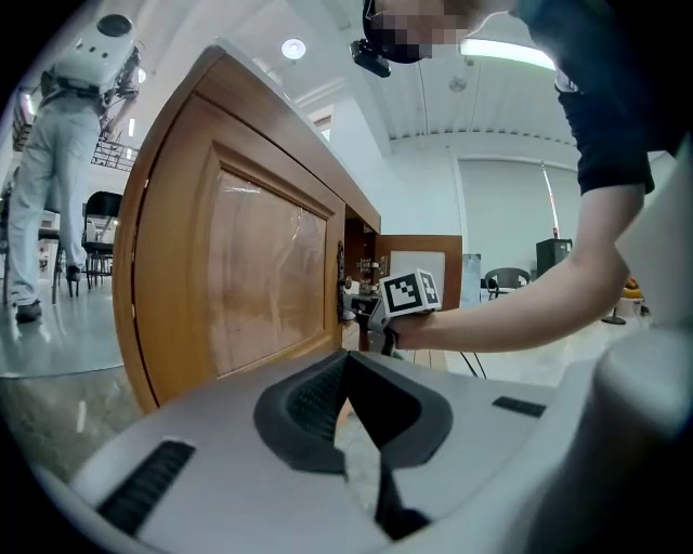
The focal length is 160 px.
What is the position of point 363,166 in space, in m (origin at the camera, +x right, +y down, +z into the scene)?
(0.290, -1.946, 2.608)

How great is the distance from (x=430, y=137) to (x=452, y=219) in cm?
145.7

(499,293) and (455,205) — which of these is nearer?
(499,293)

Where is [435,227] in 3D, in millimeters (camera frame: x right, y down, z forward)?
(1275, -674, 2139)

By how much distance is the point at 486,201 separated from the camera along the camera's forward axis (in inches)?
75.33

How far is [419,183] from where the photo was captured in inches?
87.52

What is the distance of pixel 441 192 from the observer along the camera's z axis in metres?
2.097

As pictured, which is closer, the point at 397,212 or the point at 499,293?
the point at 499,293

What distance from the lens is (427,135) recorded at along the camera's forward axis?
2.056m

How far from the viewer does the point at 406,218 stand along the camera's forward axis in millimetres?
2312

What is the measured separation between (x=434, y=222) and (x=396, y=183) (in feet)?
2.882

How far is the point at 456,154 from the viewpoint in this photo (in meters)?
1.962

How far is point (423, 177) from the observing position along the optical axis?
2.193 meters

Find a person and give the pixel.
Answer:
(54,163)

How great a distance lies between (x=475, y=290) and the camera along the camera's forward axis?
148.6 centimetres

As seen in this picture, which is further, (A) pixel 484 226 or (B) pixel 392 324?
(A) pixel 484 226

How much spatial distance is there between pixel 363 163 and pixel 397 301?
312.2cm

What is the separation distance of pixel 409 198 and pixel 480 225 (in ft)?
3.733
